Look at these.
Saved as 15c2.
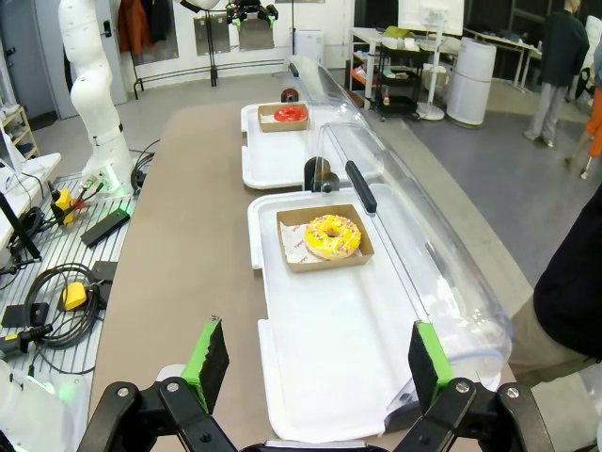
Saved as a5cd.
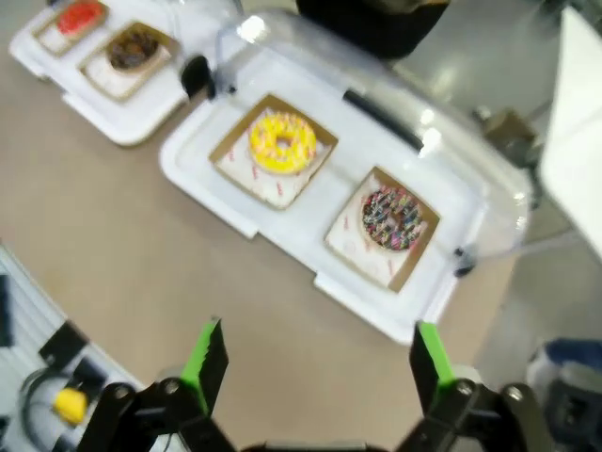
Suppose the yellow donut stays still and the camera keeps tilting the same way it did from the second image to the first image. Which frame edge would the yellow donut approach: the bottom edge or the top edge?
The bottom edge.
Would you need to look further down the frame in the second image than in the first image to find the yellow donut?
No.
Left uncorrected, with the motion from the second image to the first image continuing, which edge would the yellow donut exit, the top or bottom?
Bottom.
